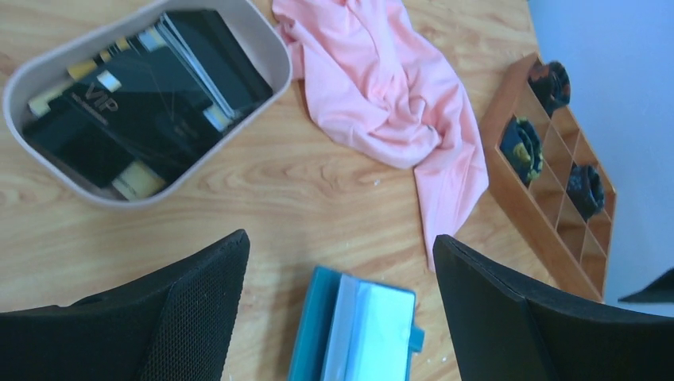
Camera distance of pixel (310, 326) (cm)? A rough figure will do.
27
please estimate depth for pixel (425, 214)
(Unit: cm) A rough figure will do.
40
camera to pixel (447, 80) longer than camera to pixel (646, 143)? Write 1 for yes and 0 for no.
0
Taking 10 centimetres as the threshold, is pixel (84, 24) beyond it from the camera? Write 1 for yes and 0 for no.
1
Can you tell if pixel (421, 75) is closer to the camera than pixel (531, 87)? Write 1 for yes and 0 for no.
1
